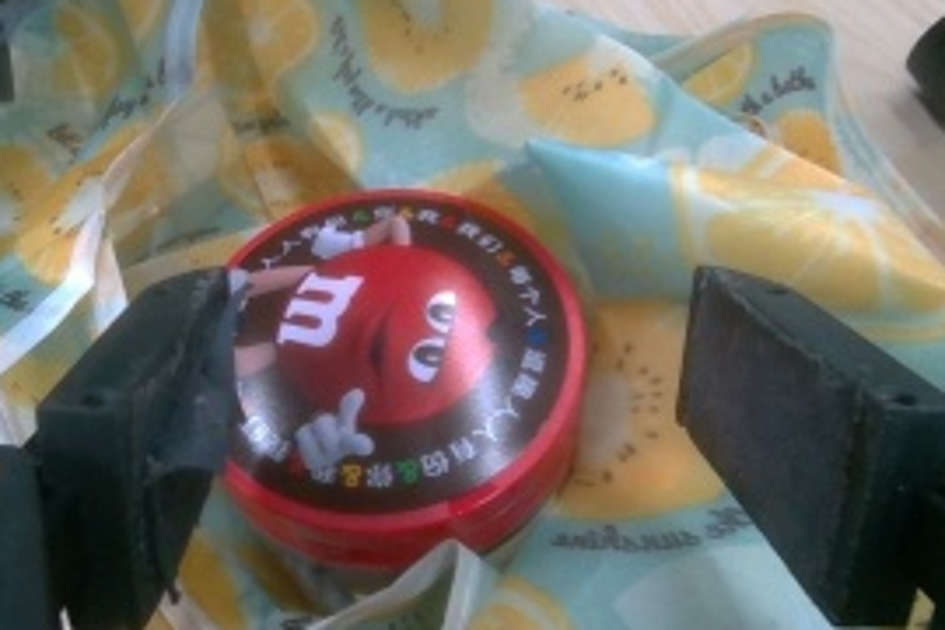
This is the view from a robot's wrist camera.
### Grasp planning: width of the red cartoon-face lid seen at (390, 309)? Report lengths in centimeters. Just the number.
3.2

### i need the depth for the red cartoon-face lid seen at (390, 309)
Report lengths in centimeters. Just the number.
11.9

